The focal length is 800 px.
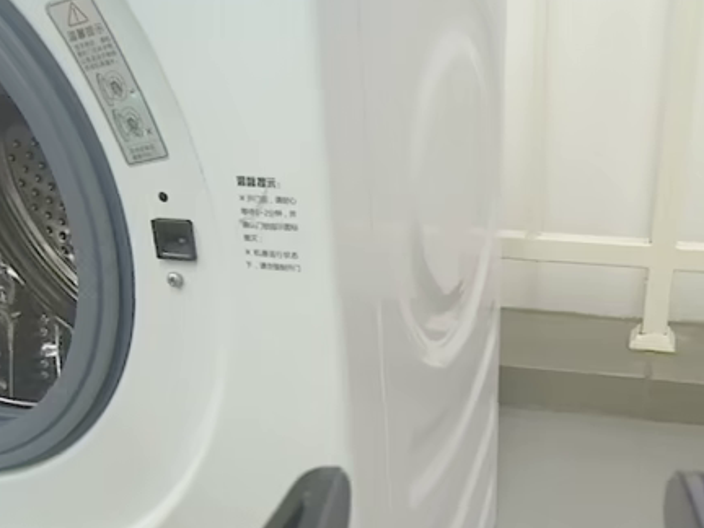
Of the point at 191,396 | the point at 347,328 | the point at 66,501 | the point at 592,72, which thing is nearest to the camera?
the point at 347,328

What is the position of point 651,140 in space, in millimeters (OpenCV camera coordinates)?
(462, -194, 1253)

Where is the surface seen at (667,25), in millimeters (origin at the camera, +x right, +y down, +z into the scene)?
(461, -350, 1205)

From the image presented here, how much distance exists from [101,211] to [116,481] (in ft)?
0.564

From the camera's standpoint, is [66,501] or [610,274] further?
[610,274]

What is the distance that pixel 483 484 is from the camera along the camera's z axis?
821mm

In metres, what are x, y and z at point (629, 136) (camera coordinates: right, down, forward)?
(0.431, -0.201, 1.263)

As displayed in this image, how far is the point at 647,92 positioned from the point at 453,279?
770 mm

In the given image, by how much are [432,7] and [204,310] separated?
0.234m

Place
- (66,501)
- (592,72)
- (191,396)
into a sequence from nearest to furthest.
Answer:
(191,396), (66,501), (592,72)

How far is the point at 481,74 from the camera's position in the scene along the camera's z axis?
2.220 ft

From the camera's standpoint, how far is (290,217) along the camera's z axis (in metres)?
0.401

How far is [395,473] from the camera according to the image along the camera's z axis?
49.8cm

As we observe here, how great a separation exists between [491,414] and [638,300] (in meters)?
0.622

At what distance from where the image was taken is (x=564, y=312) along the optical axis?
139.2 centimetres

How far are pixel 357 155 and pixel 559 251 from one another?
0.931m

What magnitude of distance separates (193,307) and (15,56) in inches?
5.71

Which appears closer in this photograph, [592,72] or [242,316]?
[242,316]

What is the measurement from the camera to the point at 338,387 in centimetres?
41.8

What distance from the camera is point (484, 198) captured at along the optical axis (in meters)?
0.720

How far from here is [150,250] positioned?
456 mm

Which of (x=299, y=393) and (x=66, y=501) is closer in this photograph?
(x=299, y=393)

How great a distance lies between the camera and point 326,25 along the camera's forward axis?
0.382m
